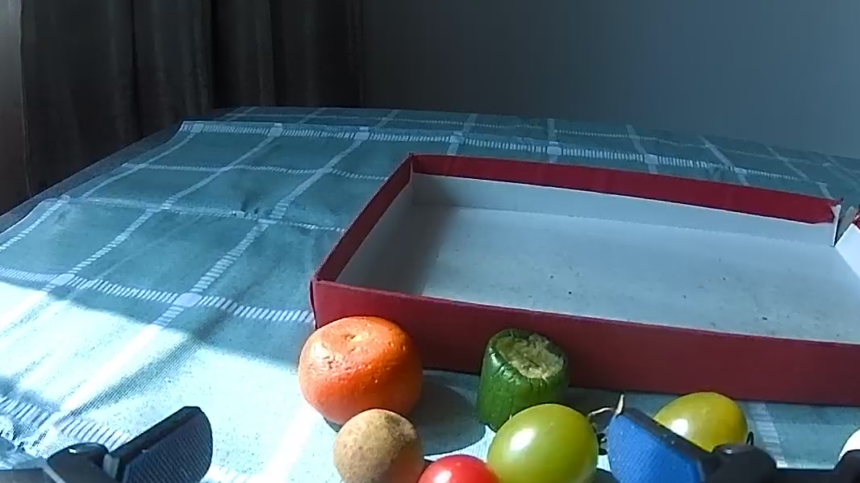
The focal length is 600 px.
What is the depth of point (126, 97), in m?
0.830
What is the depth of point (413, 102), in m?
1.360
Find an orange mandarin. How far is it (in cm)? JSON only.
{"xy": [359, 368], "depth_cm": 20.2}
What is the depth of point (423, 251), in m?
0.339
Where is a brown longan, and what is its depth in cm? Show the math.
Pixel: (378, 452)
Edges: (336, 471), (420, 441)
Size in pixels = √((420 − 336)² + (471 − 441)²) = 89 px
True size ≈ 2.7 cm
Depth = focal length × true size / size in pixels = 600 × 2.7 / 89 = 18.2 cm
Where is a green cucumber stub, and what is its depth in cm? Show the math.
Pixel: (522, 375)
Edges: (477, 390), (563, 351)
Size in pixels = √((563 − 477)² + (390 − 351)²) = 94 px
True size ≈ 3.5 cm
Depth = focal length × true size / size in pixels = 600 × 3.5 / 94 = 22.3 cm
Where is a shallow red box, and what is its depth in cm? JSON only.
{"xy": [653, 356], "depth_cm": 21.7}
